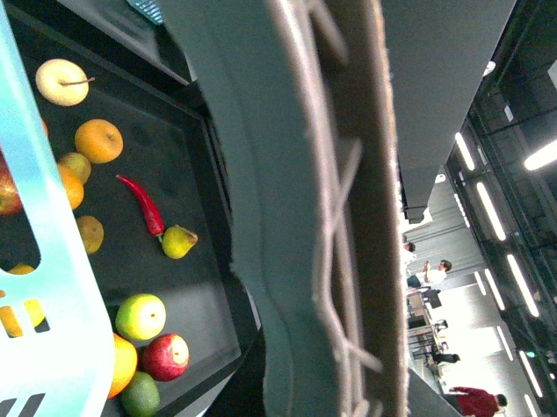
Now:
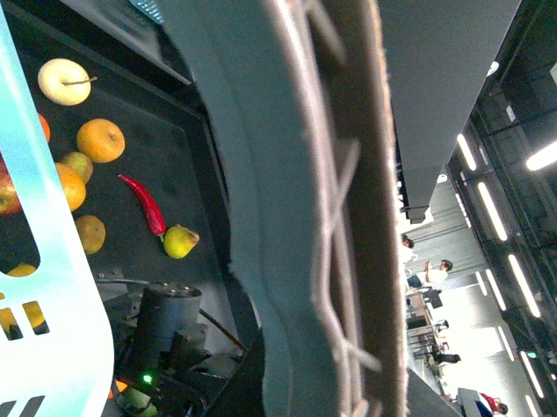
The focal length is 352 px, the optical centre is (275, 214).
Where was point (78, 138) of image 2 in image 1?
[76, 138]
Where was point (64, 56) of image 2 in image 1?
[62, 57]
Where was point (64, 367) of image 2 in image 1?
[61, 367]
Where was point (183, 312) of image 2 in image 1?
moved
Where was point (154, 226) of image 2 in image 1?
[152, 226]
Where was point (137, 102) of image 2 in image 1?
[135, 102]
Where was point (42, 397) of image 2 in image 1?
[42, 395]
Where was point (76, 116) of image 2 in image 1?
[74, 116]
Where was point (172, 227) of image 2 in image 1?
[171, 228]
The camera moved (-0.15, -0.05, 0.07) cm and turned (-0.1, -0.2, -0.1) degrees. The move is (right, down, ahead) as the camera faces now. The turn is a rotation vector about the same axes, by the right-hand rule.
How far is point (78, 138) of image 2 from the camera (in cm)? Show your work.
Match in image 1: (76, 138)
Lens distortion: small
With the camera's turn undone = (76, 138) rotated by (0.1, 0.2, 0.1) degrees = (78, 137)
Disparity in y = 137 − 138 = -1 px, too small to triangulate
Depth ≈ 61.0 cm
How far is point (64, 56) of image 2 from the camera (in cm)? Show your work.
Match in image 1: (62, 57)
Lens distortion: small
With the camera's turn undone = (62, 57) rotated by (0.1, 0.2, 0.1) degrees = (64, 56)
Disparity in x = 64 − 64 = 0 px, too small to triangulate
Depth ≈ 61.3 cm
